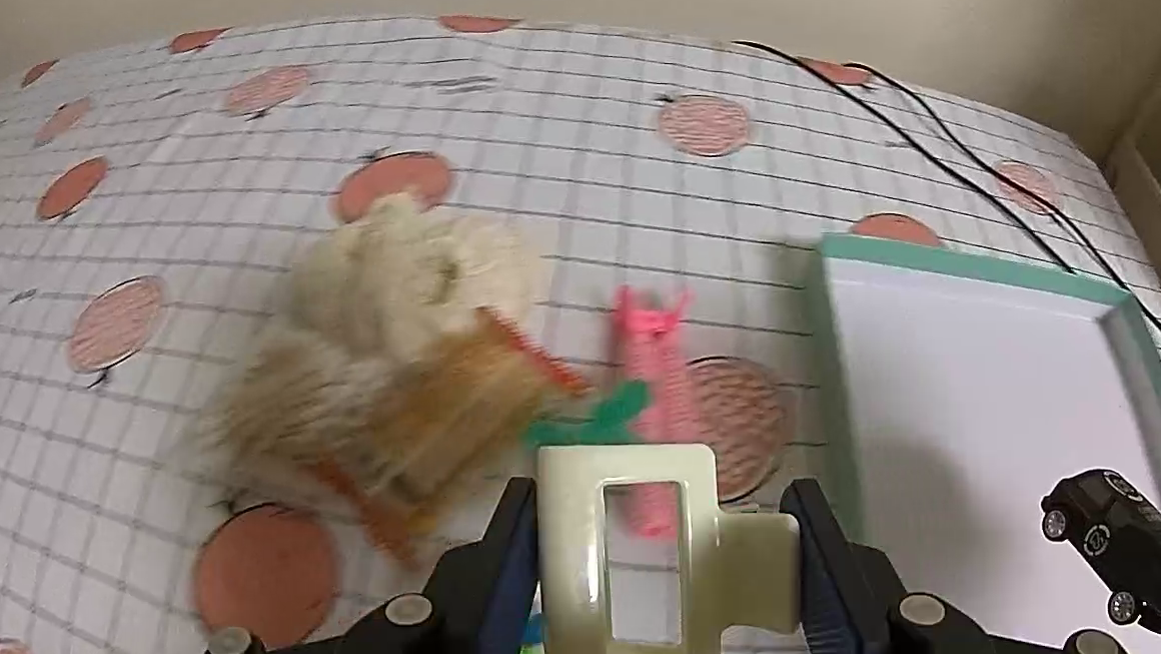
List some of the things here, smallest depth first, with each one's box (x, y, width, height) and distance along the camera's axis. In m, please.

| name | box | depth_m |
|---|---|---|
| green plastic toy | [524, 380, 126, 69] | 0.218 |
| pink plastic clip | [614, 286, 89, 252] | 0.250 |

